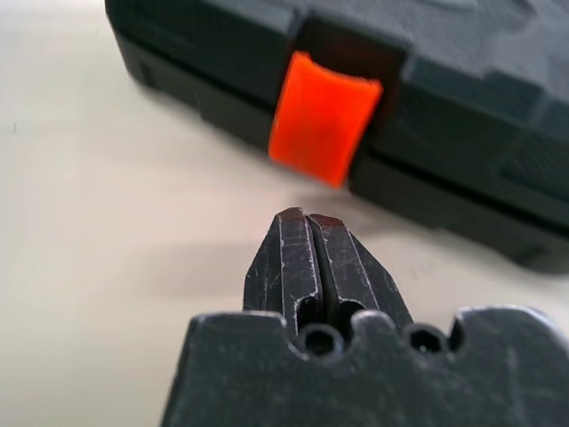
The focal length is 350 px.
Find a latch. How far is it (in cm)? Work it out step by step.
Position in the image: (324, 117)
Edges: (296, 170), (338, 73)
Span in the image = sqrt((338 - 296)**2 + (170 - 73)**2) = 106 px
True span ~ 3.5 cm
Depth = focal length * true span / span in the image = 350 * 3.5 / 106 = 11.6 cm
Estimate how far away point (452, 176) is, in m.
0.115
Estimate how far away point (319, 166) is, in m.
0.120
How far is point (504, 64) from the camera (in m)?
0.100
